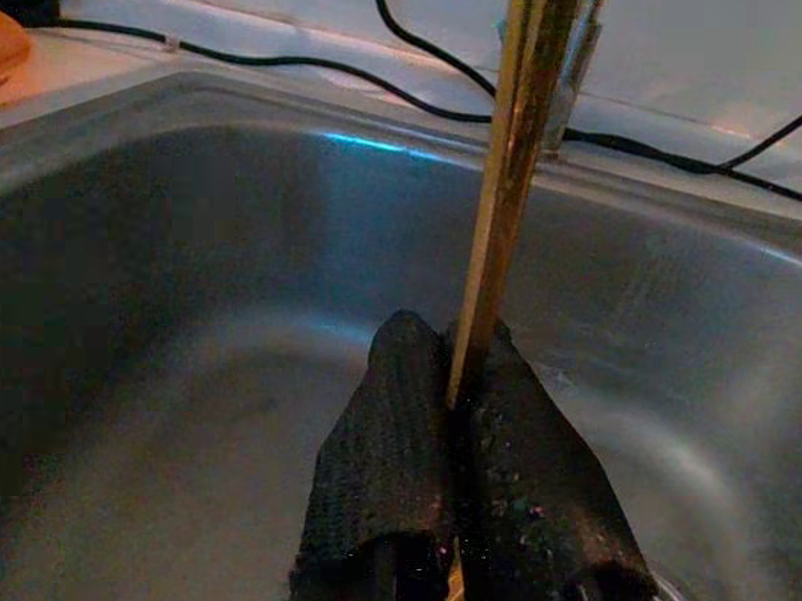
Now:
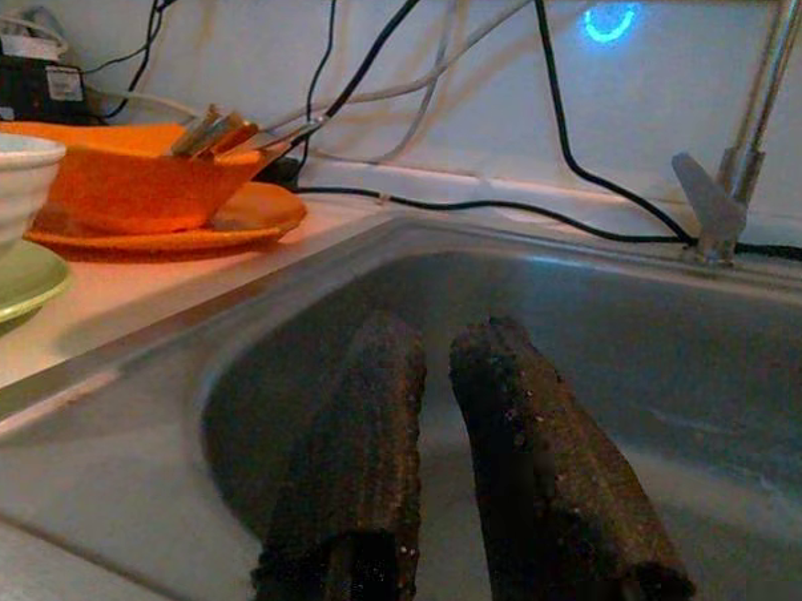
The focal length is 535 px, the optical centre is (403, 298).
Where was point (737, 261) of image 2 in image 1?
[562, 151]
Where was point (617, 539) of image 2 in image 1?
on the gripper
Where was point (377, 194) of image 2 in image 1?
[161, 38]
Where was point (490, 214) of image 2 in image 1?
[306, 75]
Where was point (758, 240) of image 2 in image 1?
[591, 127]
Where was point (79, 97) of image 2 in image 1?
out of view
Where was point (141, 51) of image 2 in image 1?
out of view
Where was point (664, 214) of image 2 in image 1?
[494, 89]
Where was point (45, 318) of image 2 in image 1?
out of view
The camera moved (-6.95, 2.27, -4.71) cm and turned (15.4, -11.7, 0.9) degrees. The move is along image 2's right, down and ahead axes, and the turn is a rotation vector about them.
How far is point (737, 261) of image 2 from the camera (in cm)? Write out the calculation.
In image 1: (562, 151)
Lens distortion: small
Without the rotation = (562, 151) rotated by (-15.4, 11.7, -0.9) degrees = (681, 289)
Shift in x = 681 - 737 = -56 px
Pixels from centre = 681 - 403 = 278 px
Depth = (focal length * move right - pixels from centre * move ahead) / shift = (535 * (-6.95) - 278 * (-4.71)) / (-56) = (-3718.25 - (-1309.38)) / (-56) = -2408.87 / (-56) = 43.0 cm
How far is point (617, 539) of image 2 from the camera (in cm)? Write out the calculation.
In image 1: it moves with the camera, so can't triangulate
Estimated depth ≈ 5.6 cm
